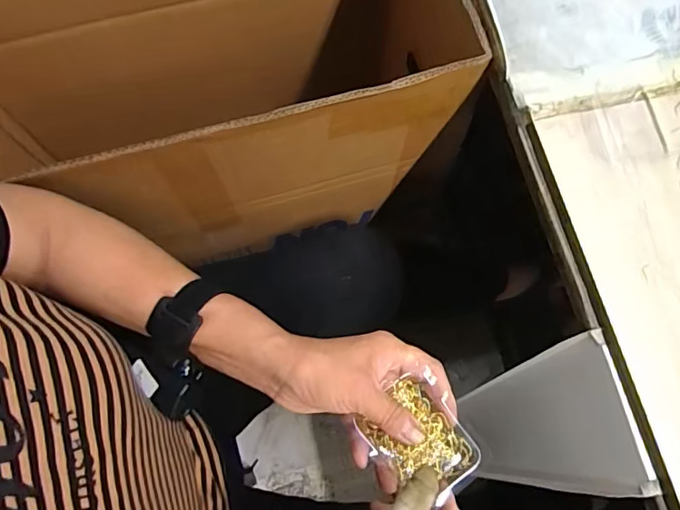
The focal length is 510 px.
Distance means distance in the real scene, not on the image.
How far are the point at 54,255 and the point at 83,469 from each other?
0.16 m

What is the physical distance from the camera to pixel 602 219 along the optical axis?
405 mm

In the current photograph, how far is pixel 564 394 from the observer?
0.39m

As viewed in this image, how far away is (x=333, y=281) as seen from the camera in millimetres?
589

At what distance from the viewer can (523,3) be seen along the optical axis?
0.47 m

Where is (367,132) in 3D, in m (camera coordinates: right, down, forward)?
(0.028, -0.124, 0.515)

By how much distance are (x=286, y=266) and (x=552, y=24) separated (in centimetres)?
35.7

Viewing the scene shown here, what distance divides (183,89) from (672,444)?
75.4cm

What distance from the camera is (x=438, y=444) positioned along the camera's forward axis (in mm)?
358

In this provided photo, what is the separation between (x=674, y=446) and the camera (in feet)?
1.12

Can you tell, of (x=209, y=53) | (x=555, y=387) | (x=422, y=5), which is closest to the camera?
(x=555, y=387)

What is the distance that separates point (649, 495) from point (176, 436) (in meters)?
0.34

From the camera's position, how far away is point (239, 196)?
0.56m

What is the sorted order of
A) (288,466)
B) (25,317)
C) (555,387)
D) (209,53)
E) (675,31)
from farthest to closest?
1. (288,466)
2. (209,53)
3. (675,31)
4. (555,387)
5. (25,317)

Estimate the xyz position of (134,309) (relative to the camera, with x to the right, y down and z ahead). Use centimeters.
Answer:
(-14.7, 4.0, 36.6)

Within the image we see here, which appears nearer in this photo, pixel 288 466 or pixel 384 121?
pixel 384 121

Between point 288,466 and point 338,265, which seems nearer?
point 338,265

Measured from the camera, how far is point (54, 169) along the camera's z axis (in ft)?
1.39

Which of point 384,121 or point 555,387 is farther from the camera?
point 384,121

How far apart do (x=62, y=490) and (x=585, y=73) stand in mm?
492

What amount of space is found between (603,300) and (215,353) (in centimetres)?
29.3

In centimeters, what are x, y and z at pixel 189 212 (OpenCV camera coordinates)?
(-16.8, -4.7, 57.1)

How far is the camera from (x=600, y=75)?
1.462 ft
